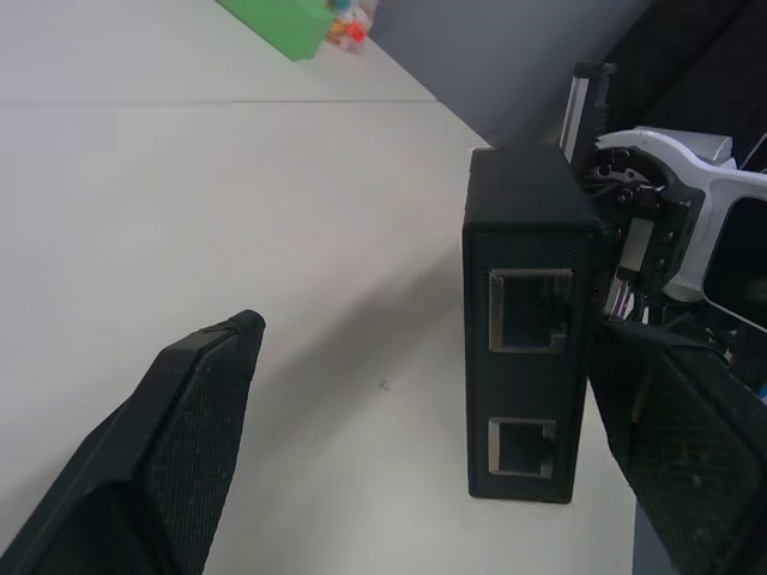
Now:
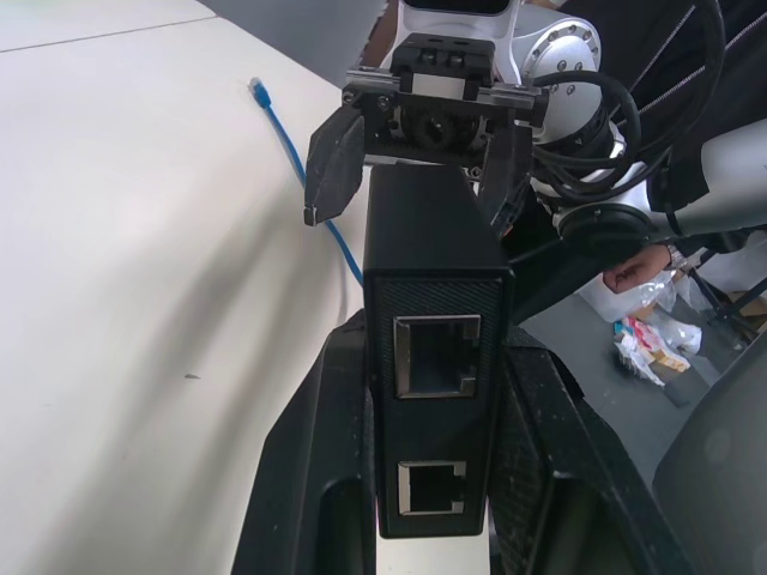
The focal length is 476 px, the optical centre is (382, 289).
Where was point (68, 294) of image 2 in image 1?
[306, 289]
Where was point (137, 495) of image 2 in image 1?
[330, 470]
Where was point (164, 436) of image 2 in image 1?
[356, 430]
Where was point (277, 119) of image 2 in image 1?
hidden
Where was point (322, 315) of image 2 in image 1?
hidden
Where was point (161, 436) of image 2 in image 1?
[354, 429]
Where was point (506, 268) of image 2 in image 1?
on the gripper
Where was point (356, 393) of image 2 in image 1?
on the gripper
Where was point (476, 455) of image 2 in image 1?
on the gripper
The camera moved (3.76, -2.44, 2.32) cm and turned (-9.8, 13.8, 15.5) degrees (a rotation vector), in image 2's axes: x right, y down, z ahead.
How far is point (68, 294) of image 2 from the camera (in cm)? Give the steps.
Match in image 1: (306, 289)
Lens distortion: small
Corrected for the turn = (306, 289) rotated by (9.8, -13.8, -15.5) degrees = (172, 243)
Disparity in x = 172 - 68 = 104 px
Pixels from centre = 172 - 382 = -210 px
Depth = (focal length * move right - pixels from centre * move ahead) / disparity = (476 * 3.76 - (-210) * 2.32) / 104 = (1789.76 - (-487.2)) / 104 = 2276.96 / 104 = 21.9 cm
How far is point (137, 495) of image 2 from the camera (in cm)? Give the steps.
Match in image 1: (330, 470)
Lens distortion: small
Corrected for the turn = (330, 470) rotated by (9.8, -13.8, -15.5) degrees = (256, 411)
Disparity in x = 256 - 137 = 119 px
Pixels from centre = 256 - 382 = -126 px
Depth = (focal length * move right - pixels from centre * move ahead) / disparity = (476 * 3.76 - (-126) * 2.32) / 119 = (1789.76 - (-292.32)) / 119 = 2082.08 / 119 = 17.5 cm
